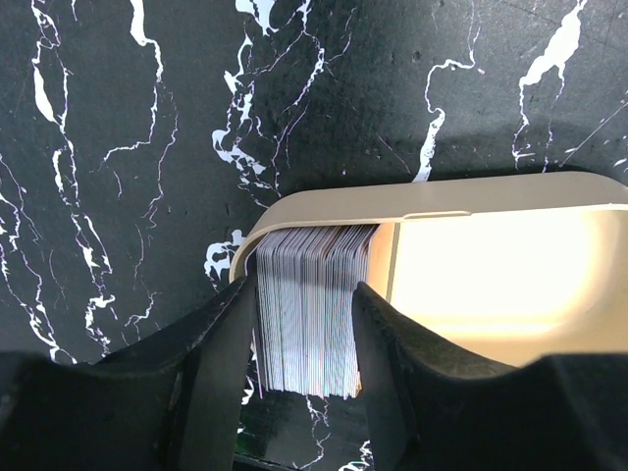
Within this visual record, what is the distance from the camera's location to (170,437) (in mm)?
65

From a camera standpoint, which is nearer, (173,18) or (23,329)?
(173,18)

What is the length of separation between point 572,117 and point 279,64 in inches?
5.02

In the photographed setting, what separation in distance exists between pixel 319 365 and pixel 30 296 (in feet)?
0.784

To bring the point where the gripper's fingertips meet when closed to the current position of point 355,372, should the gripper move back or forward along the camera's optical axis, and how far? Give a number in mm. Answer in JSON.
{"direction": "forward", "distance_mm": 28}

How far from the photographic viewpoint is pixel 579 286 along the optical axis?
190mm

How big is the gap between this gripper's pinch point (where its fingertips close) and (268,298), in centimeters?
2.4

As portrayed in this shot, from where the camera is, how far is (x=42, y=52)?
0.618ft

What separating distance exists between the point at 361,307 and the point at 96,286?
214mm

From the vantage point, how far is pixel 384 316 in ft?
0.336

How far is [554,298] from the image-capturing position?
0.196 m

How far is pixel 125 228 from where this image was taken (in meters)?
0.235

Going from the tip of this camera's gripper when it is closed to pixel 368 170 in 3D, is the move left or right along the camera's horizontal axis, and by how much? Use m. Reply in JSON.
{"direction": "right", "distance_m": 0.032}

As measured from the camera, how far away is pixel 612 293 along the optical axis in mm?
185

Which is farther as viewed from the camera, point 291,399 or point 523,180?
point 291,399

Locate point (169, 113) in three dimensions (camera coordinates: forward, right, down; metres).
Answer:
(0.192, -0.069, -0.063)

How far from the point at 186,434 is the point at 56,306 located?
27.2cm

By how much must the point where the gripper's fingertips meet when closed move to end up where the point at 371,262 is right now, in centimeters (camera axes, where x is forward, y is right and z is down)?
(0.6, 2.8, -0.9)

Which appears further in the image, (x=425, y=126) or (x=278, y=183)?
(x=278, y=183)

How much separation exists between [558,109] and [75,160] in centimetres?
24.4

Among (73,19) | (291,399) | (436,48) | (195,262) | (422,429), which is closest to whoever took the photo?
(422,429)

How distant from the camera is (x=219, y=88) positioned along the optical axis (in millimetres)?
181

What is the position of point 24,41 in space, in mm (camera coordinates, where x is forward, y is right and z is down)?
(187, -139, -97)

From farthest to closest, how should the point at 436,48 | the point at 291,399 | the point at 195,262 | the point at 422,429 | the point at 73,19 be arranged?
1. the point at 291,399
2. the point at 195,262
3. the point at 73,19
4. the point at 436,48
5. the point at 422,429

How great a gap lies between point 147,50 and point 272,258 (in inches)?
4.54

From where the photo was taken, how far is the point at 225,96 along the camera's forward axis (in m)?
0.183

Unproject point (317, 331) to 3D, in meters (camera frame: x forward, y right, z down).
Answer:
(0.169, 0.005, 0.041)
